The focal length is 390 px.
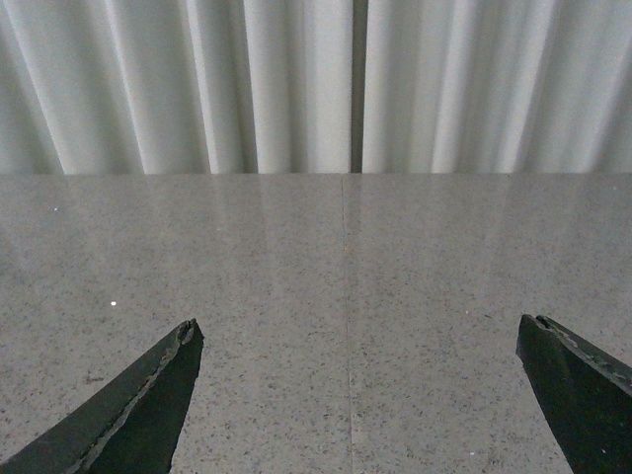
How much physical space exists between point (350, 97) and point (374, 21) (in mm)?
108

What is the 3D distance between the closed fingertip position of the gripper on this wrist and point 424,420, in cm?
19.1

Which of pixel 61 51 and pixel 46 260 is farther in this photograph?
pixel 61 51

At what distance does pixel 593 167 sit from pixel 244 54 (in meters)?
0.601

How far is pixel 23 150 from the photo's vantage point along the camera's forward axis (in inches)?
26.68

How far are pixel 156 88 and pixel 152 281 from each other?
1.191 feet

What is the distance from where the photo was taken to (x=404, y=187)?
1.968 feet

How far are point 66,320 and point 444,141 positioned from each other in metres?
0.569

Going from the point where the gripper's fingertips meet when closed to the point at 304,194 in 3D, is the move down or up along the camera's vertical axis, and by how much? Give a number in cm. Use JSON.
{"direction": "up", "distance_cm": 9.3}

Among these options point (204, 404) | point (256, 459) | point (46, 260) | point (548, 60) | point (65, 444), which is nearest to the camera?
point (65, 444)

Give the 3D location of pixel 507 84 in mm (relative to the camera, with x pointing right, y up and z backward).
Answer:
(297, 245, -608)

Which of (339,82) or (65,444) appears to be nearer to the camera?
(65,444)

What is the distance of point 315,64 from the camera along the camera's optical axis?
59.0 cm

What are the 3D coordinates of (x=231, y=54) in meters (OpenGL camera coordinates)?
(-0.130, 0.286, -0.599)

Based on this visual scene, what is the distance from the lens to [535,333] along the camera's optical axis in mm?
93

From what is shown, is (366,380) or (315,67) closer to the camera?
(366,380)

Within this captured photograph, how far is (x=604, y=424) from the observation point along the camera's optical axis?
0.243 feet

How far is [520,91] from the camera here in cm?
59.8

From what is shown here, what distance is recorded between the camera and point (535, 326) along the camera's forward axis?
0.308 ft

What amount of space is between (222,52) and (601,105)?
0.584 m

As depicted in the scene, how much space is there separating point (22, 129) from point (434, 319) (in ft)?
2.396

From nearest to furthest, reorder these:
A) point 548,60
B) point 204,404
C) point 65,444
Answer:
point 65,444 < point 204,404 < point 548,60

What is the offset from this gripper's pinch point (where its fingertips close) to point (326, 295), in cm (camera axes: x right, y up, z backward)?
(0.1, -2.8, -26.8)

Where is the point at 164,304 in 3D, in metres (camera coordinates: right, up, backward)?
(-0.139, -0.058, -0.359)

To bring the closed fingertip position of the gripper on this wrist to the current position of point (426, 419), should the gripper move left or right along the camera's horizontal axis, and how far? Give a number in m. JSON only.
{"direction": "right", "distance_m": 0.064}

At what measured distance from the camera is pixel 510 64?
0.593 metres

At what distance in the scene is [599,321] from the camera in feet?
1.101
